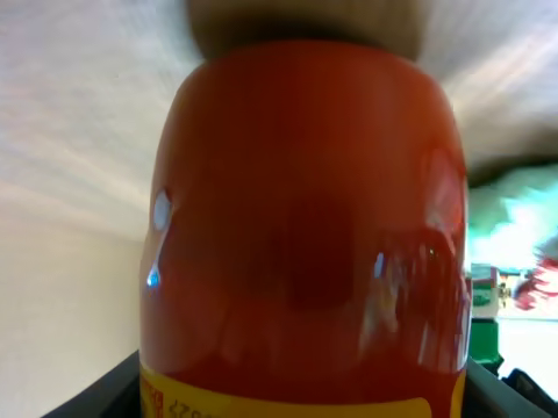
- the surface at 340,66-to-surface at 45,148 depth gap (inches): 3.5
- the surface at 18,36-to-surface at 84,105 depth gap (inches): 1.2
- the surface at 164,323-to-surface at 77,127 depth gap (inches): 2.4
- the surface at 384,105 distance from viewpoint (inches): 2.4
